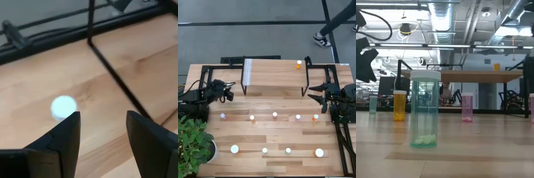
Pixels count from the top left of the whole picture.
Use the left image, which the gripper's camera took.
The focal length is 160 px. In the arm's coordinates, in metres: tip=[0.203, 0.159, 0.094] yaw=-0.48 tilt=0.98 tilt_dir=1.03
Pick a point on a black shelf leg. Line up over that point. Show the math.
Black shelf leg: at (119, 81)
Where the gripper would land: (90, 157)
Error right in the picture ≈ 0.049 m
Error up in the picture ≈ 0.118 m
Picture right, in the arm's axes = (cos(yaw), sin(yaw)) = (cos(-0.48), sin(-0.48)) = (0.887, -0.462)
Picture up, in the arm's axes = (-sin(yaw), cos(yaw)) = (0.462, 0.887)
Move = error right × picture right + error up × picture up = 0.049 × (0.887, -0.462) + 0.118 × (0.462, 0.887) = (0.098, 0.082) m
Target = tip + move = (0.203, 0.159) + (0.098, 0.082) = (0.301, 0.241) m
Distance to move = √(0.098² + 0.082²) = 0.128 m
Lined up before moving (within 0.02 m)? 0.128 ≥ 0.02, so no
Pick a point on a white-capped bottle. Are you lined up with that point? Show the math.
White-capped bottle: at (63, 107)
Where the gripper would land: (90, 157)
Error right in the picture ≈ -0.039 m
Error up in the picture ≈ 0.068 m
Picture right, in the arm's axes = (cos(yaw), sin(yaw)) = (cos(-0.48), sin(-0.48)) = (0.887, -0.462)
Picture up, in the arm's axes = (-sin(yaw), cos(yaw)) = (0.462, 0.887)
Move = error right × picture right + error up × picture up = -0.039 × (0.887, -0.462) + 0.068 × (0.462, 0.887) = (-0.003, 0.078) m
Target = tip + move = (0.203, 0.159) + (-0.003, 0.078) = (0.200, 0.237) m
Distance to move = √((-0.003)² + 0.078²) = 0.078 m
Lined up (within 0.02 m)? 0.078 ≥ 0.02, so no
